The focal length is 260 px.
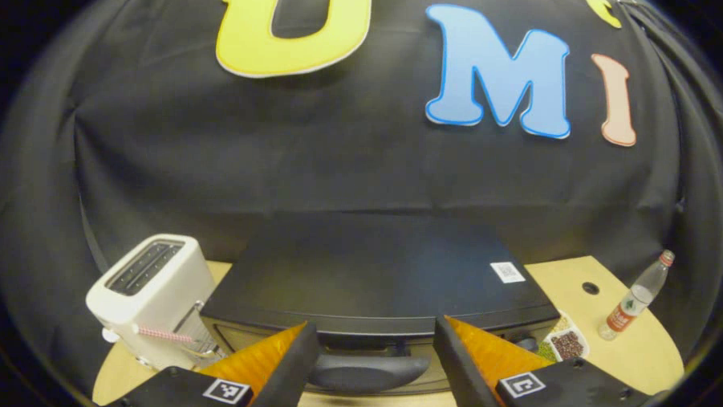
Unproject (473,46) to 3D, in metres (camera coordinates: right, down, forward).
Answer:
(0.204, -0.334, 0.357)

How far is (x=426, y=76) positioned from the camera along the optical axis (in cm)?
38.9

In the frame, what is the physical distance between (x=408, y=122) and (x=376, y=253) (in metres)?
0.272

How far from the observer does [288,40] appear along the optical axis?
0.358m

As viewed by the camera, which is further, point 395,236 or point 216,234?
point 216,234

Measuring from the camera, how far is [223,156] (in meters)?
0.445

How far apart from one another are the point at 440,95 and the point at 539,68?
0.827ft

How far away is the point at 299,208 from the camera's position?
49.3 centimetres

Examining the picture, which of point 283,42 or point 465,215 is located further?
point 465,215

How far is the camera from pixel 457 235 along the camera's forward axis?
0.333m

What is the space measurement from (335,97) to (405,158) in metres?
0.175

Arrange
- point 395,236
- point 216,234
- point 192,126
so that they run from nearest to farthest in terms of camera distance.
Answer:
point 395,236, point 192,126, point 216,234

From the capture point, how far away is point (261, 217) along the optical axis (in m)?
0.501

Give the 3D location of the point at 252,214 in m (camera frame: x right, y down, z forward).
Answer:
(-0.227, 0.025, 0.499)

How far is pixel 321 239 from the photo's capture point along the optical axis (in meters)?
0.321

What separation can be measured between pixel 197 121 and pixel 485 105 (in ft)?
1.828

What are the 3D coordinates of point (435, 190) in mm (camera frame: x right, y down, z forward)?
(142, -29, 478)

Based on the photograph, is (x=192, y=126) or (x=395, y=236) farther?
(x=192, y=126)

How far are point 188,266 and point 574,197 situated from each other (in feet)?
2.724

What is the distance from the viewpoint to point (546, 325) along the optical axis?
0.563ft

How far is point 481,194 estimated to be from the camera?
1.576 ft

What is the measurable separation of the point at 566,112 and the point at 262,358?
67.0cm

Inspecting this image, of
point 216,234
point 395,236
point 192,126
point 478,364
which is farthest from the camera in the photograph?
point 216,234
